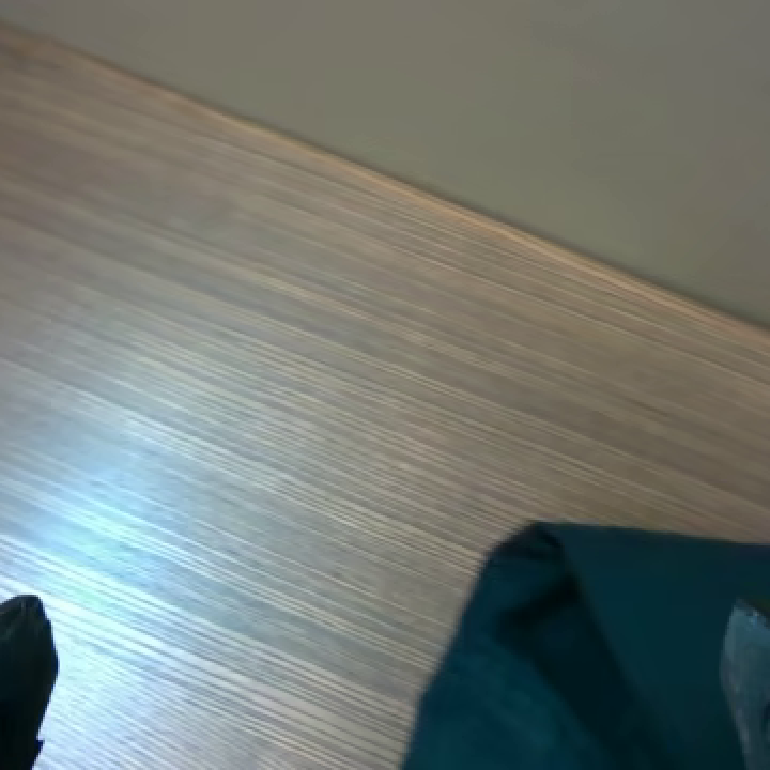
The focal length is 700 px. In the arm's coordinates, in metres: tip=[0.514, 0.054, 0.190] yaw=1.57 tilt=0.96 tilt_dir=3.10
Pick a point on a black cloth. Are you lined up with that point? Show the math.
Black cloth: pixel (576, 685)
Where the gripper would land if lowered straight down: (358, 718)
Error right in the picture ≈ 0.070 m
Error up in the picture ≈ 0.008 m
Picture right, in the arm's axes = (cos(yaw), sin(yaw)) = (cos(1.57), sin(1.57)) = (0.001, 1.000)
Picture up, in the arm's axes = (-sin(yaw), cos(yaw)) = (-1.000, 0.001)
Move = error right · picture right + error up · picture up = 0.070 · (0.001, 1.000) + 0.008 · (-1.000, 0.001) = (-0.008, 0.070) m
New position = tip + move = (0.514, 0.054) + (-0.008, 0.070) = (0.506, 0.124) m
Distance to move = √((-0.008)² + 0.070²) = 0.070 m
Lined up (within 0.02 m)? 0.070 ≥ 0.02, so no
